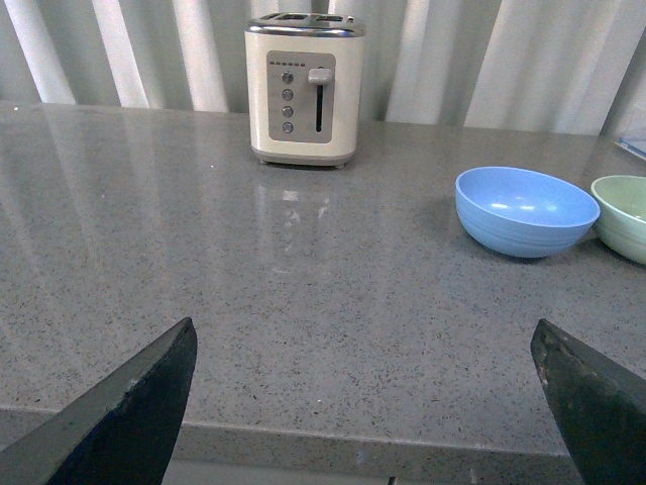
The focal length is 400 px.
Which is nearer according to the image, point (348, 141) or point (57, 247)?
point (57, 247)

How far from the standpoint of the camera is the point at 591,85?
0.739 meters

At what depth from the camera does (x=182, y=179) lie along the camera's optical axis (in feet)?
1.770

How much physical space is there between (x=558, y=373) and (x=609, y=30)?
2.750ft

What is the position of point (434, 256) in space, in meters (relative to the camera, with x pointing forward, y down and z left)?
(0.400, 0.008, -0.111)

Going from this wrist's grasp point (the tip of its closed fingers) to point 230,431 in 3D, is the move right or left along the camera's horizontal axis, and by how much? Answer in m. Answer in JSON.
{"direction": "left", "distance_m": 0.064}

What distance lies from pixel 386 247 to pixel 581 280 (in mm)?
185

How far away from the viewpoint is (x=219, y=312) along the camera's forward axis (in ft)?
1.050

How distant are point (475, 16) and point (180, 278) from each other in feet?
2.290

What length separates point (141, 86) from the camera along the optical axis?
79.7 cm

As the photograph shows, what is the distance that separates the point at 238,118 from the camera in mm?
792

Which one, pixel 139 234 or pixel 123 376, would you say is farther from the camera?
pixel 139 234

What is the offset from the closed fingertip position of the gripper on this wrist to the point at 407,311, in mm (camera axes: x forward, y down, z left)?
(227, 30, -60)

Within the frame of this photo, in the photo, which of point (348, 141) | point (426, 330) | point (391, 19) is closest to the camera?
point (426, 330)

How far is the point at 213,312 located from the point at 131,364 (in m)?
0.246

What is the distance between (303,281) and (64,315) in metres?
0.191

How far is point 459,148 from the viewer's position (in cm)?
69.2

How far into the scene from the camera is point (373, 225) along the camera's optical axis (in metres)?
0.448

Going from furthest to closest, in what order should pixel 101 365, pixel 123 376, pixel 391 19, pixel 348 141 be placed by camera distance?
pixel 391 19
pixel 348 141
pixel 101 365
pixel 123 376

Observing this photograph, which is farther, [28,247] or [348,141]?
[348,141]

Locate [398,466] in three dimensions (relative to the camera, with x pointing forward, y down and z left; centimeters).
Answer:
(24.0, 13.0, -4.5)

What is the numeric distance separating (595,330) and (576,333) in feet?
0.055

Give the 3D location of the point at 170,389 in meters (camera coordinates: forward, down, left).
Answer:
(0.085, 0.030, 0.032)

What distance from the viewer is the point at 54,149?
0.626 metres

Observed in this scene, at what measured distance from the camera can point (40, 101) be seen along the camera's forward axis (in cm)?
85.8

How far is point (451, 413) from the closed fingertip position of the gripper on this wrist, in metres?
0.184

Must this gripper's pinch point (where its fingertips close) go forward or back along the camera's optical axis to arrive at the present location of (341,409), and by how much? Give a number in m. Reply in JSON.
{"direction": "forward", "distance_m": 0.149}
